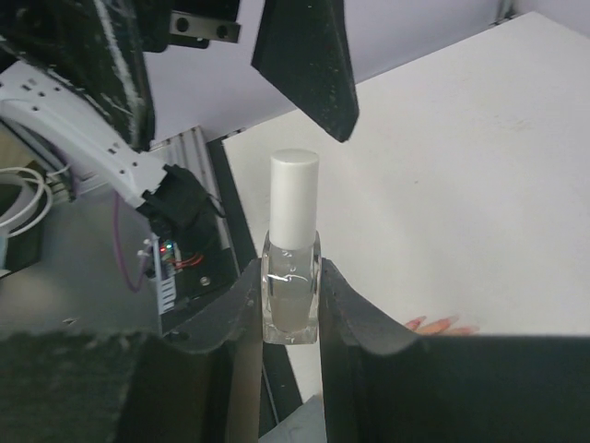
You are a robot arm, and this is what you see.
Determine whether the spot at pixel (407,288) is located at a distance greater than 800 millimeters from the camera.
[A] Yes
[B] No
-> [B]
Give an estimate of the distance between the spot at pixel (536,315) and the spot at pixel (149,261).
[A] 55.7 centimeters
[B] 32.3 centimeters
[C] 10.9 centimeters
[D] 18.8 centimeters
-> [A]
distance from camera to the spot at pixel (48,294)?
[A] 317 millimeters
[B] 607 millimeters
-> [B]
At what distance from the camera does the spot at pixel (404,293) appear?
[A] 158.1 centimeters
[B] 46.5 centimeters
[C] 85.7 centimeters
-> [B]
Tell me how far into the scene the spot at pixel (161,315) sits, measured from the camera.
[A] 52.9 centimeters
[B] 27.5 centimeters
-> [A]
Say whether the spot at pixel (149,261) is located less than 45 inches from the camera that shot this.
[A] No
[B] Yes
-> [B]
